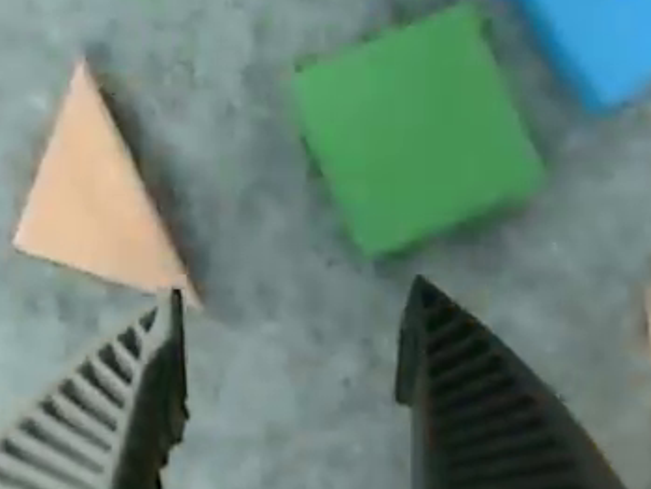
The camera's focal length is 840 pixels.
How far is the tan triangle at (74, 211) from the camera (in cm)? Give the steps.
Actual span ≈ 2.4 cm
Edge pixels: (14, 241), (140, 180)
Span in the image = sqrt((140 - 14)^2 + (241 - 180)^2) = 140 px
Distance from the camera = focal length * actual span / span in the image = 840 * 2.4 / 140 = 14.4 cm
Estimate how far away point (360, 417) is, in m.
0.157
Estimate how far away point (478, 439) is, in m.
0.094
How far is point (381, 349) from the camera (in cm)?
15.7
